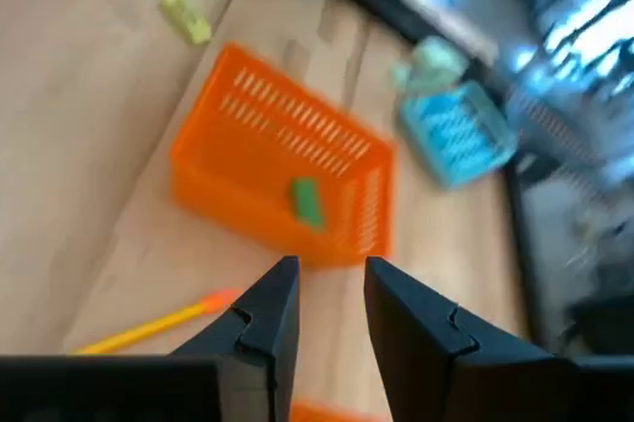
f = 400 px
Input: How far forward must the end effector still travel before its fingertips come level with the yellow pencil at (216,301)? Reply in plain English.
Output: In the gripper's forward direction, the gap from the tips to the yellow pencil at (216,301) measures 0.109 metres.
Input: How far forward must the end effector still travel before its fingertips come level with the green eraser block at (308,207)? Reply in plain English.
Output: In the gripper's forward direction, the gap from the tips to the green eraser block at (308,207) measures 0.193 metres.
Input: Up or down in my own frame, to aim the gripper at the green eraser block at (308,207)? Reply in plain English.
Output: To aim directly at the green eraser block at (308,207), the end effector must shift, in its own frame, down.
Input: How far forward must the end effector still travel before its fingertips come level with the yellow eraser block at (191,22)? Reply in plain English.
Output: In the gripper's forward direction, the gap from the tips to the yellow eraser block at (191,22) measures 0.277 metres.
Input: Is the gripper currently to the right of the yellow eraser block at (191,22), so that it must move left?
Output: Yep.
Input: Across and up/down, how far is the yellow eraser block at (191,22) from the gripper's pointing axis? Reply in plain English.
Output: To line the gripper up with the yellow eraser block at (191,22) in its own frame, it should move 0.103 metres left and 0.082 metres up.
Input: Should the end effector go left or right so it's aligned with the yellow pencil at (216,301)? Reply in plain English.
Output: To reach the yellow pencil at (216,301), the hand has to go left.
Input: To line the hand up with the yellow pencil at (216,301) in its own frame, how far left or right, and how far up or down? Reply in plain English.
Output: The alignment correction needed for the yellow pencil at (216,301) in the gripper frame is 0.060 metres left and 0.083 metres down.
